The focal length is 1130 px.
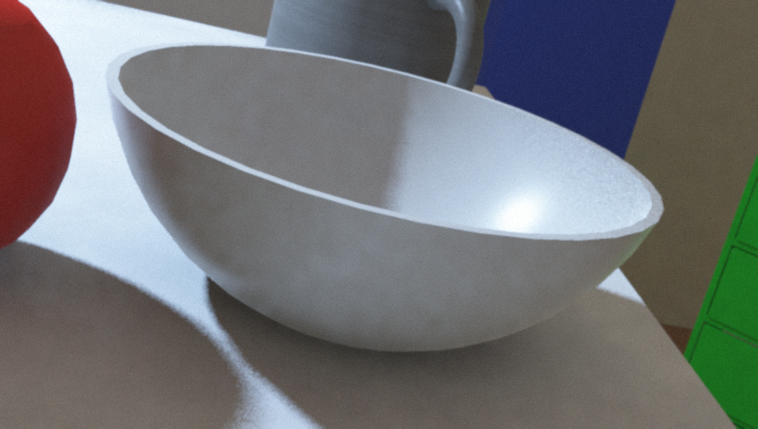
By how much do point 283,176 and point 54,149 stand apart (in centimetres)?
10.3

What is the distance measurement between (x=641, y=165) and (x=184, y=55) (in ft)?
8.663

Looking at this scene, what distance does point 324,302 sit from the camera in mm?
243

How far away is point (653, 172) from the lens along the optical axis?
112.87 inches

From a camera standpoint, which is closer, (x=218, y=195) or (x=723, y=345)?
(x=218, y=195)

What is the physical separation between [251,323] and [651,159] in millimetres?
2684

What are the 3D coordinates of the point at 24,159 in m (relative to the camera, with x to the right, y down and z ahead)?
(-0.074, -0.011, 0.235)

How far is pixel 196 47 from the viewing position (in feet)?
1.055

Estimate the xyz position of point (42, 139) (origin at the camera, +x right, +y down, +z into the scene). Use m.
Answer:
(-0.071, -0.016, 0.239)

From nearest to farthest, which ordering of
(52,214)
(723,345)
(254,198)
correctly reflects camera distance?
(254,198)
(52,214)
(723,345)

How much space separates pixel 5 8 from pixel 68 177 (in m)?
0.101

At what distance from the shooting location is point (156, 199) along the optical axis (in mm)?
254

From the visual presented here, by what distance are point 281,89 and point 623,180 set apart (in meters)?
0.107

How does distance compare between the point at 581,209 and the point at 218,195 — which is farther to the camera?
the point at 581,209

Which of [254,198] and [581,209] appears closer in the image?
[254,198]

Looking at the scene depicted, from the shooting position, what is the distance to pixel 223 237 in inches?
9.46

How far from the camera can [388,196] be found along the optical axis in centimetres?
34.6

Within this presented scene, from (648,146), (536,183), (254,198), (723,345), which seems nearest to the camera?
(254,198)

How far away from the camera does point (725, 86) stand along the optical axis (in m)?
2.807

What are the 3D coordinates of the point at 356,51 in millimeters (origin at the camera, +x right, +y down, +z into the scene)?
(-9, -63, 438)

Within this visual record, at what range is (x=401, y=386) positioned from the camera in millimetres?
261

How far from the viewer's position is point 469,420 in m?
0.253
